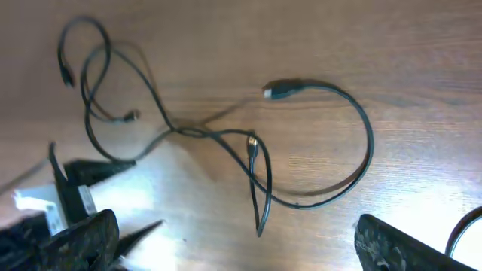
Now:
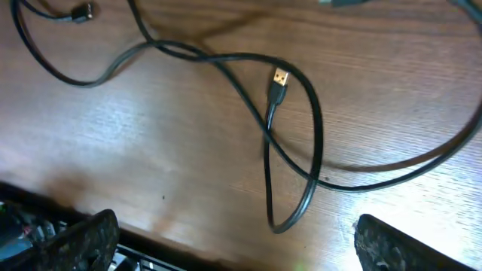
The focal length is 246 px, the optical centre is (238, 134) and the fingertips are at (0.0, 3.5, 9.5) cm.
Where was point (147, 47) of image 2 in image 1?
[170, 133]
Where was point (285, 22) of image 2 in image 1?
[251, 109]
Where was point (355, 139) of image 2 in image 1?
[306, 173]
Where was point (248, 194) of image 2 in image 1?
[246, 225]
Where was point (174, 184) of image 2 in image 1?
[191, 227]
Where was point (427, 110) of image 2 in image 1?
[342, 148]
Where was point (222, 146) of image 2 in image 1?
[223, 191]
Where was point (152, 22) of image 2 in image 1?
[173, 118]
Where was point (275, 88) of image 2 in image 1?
[250, 148]
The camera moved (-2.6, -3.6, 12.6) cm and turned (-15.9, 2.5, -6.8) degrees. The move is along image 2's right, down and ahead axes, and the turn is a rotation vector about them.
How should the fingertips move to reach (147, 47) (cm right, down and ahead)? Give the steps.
Match in image 1: (170, 133)
Lens distortion: small
With the camera's turn undone = (170, 133) rotated by (15.9, -2.5, 6.8) degrees = (160, 53)
Shift in x = 160 - 147 = 13 px
Pixels from centre = 160 - 238 = -78 px
Depth = (focal length × move right - pixels from centre × move ahead) / shift = (246 × (-2.6) - (-78) × 12.6) / 13 = (-639.6 - (-982.8)) / 13 = 343.2 / 13 = 26.4 cm
Right of the camera ≈ -9.9 cm
Down from the camera ≈ -9.5 cm
Offset = (right, down, depth) - fingertips = (-9.9, -9.5, 26.4) - (0.0, 3.5, 9.5) = (-9.9, -13.0, 16.9) cm
Between the fingers? no
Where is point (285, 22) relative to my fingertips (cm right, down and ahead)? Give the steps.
Match in image 1: (251, 109)
Lens distortion: small
With the camera's turn undone = (251, 109) rotated by (15.9, -2.5, 6.8) degrees = (248, 38)
Shift in x = 248 - 285 = -37 px
Pixels from centre = 248 - 238 = 10 px
Depth = (focal length × move right - pixels from centre × move ahead) / shift = (246 × (-2.6) - 10 × 12.6) / (-37) = (-639.6 - 126) / (-37) = -765.6 / (-37) = 20.7 cm
Right of the camera = (x - centre x) × depth / focal length = (285 - 238) × 20.7 / 246 = 4.0 cm
Down from the camera = (y - centre y) × depth / focal length = (22 - 134) × 20.7 / 246 = -9.4 cm
Offset = (right, down, depth) - fingertips = (4.0, -9.4, 20.7) - (0.0, 3.5, 9.5) = (4.0, -12.9, 11.2) cm
Between the fingers? no
